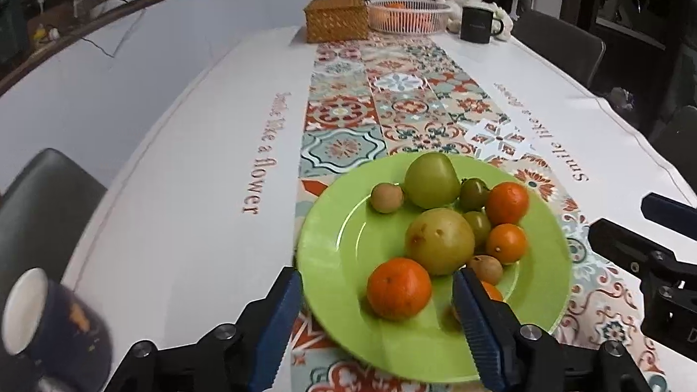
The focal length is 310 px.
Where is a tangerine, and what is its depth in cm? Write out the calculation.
Location: (399, 287)
Endpoints: (368, 302), (428, 275)
Apparent span = √((428 - 368)² + (302 - 275)²) = 66 px
True span ≈ 4.2 cm
Depth = focal length · true span / apparent span = 310 · 4.2 / 66 = 19.7 cm
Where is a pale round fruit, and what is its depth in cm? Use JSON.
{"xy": [440, 239], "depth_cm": 19.5}
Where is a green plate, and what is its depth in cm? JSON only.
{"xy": [344, 239], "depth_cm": 23.8}
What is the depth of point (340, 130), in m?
0.38
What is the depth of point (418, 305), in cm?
18.1
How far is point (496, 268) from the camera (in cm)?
19.9
